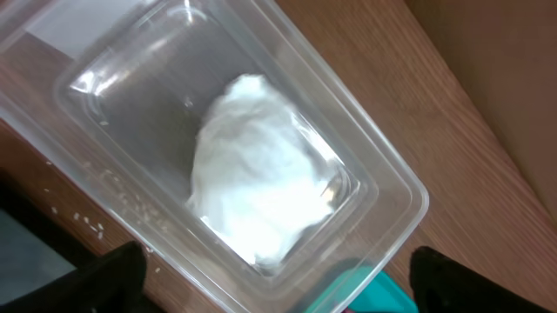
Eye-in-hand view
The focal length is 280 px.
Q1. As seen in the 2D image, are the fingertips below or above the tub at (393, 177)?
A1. below

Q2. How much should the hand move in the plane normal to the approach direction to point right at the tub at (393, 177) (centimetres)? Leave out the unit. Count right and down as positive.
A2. (10.5, 5.8)

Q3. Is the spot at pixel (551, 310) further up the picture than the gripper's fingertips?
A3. no

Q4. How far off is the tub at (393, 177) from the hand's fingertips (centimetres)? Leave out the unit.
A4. 19.5

